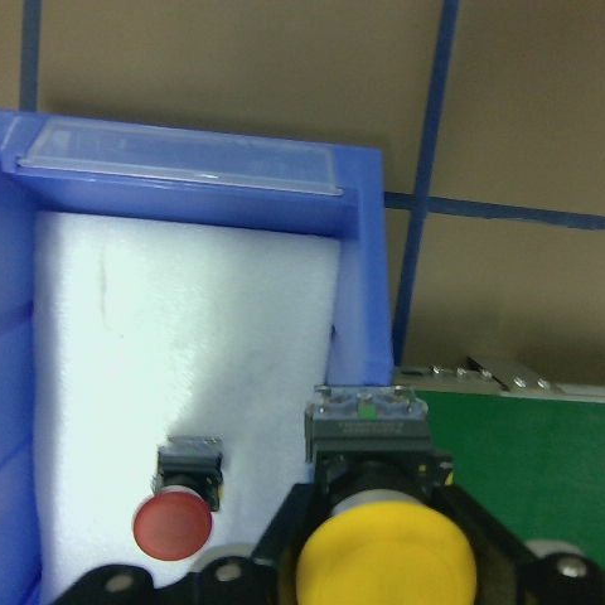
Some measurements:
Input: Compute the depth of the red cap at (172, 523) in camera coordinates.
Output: Approximately 28.4 cm
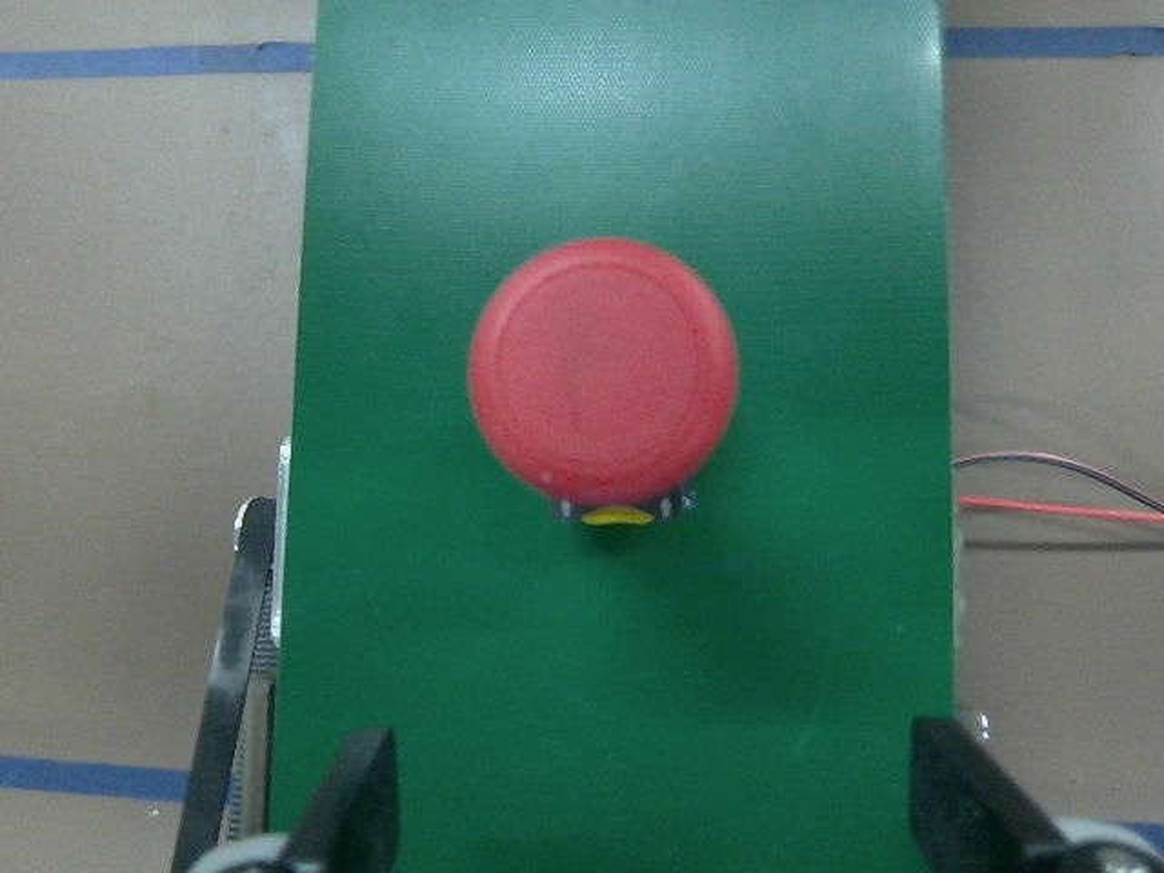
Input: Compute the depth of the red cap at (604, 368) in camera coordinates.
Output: Approximately 14.3 cm
